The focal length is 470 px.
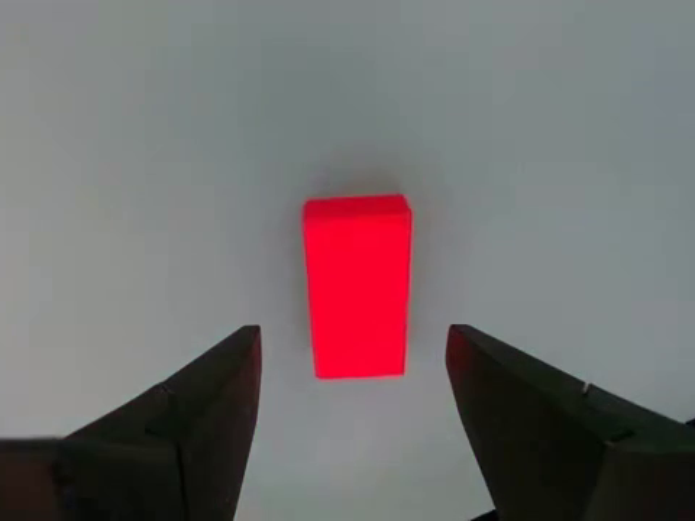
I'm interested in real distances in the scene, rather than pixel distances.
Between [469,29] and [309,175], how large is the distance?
0.059m

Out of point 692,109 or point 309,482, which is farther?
point 309,482

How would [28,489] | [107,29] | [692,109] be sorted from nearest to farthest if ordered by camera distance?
[28,489] < [107,29] < [692,109]

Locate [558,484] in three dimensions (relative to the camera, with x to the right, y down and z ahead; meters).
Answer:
(0.030, 0.032, 0.069)

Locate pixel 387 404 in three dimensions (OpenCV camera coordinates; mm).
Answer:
(16, 58, 190)

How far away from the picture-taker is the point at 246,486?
0.692 ft

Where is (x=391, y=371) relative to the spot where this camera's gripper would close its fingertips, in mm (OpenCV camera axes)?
(13, 17, 45)

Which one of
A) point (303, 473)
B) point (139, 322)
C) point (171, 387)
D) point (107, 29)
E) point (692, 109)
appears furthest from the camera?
point (303, 473)

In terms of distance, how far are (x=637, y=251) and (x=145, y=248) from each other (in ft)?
0.539

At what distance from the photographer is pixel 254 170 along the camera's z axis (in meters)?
0.142

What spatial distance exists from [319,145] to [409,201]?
3.3 cm

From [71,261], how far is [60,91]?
0.057m

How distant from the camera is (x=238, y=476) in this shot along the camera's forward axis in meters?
0.083

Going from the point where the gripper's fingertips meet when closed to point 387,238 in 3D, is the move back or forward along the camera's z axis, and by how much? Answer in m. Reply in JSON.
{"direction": "forward", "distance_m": 0.024}

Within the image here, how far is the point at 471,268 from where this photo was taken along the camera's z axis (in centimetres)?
16.2

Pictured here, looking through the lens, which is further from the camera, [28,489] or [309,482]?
[309,482]

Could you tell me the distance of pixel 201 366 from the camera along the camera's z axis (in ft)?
0.258

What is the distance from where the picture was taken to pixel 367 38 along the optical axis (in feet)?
0.417

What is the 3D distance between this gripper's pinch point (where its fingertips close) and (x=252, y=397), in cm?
2.8

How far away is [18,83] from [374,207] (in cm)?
10.9

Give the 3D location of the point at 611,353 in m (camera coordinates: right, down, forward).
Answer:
(0.098, 0.035, 0.182)

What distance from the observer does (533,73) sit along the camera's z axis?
13.4 centimetres

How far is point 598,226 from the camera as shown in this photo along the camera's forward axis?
0.516 ft

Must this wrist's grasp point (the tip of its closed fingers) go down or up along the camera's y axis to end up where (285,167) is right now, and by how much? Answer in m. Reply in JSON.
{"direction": "up", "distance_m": 0.048}

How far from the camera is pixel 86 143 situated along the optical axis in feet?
0.443

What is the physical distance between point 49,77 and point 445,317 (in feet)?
0.482
